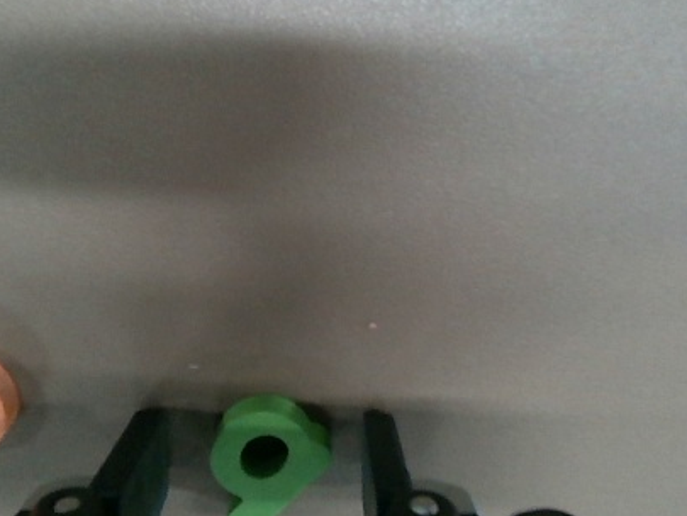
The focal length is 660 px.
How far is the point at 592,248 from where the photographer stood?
148 mm

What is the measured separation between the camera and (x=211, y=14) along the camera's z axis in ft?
0.414

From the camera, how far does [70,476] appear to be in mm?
159

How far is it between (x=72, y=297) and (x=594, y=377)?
121 millimetres

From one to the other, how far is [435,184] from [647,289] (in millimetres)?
55

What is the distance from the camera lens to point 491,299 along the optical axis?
150mm

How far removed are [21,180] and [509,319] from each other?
11.1 cm

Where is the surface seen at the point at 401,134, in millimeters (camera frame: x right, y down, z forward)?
(12, -26, 137)

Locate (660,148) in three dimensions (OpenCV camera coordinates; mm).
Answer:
(68, -23, 141)

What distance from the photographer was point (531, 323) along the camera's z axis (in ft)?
0.501

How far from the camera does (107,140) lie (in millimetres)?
133

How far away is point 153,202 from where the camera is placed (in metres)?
0.138

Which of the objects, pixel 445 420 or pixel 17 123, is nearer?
pixel 17 123

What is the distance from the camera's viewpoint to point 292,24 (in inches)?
5.04

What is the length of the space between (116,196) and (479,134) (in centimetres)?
7.8

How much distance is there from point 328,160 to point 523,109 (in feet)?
0.138

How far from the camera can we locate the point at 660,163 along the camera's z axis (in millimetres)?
142

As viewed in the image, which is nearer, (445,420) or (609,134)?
(609,134)

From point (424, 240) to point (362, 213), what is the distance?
0.050 feet

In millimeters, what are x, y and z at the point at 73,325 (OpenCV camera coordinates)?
(-61, 15, 146)
